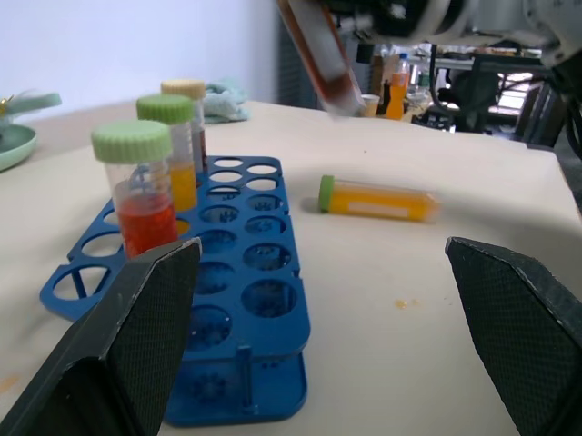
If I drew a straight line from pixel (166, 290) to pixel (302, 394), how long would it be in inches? Around 5.0 in.
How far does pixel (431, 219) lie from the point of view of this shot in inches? Around 13.6 in.
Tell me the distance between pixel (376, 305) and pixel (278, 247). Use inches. Around 3.1 in.
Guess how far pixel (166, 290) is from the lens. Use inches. Around 3.0 in.
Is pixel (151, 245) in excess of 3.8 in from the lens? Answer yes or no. Yes.
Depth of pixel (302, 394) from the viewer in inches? Around 7.0 in.
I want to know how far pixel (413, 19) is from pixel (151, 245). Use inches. Around 8.6 in.
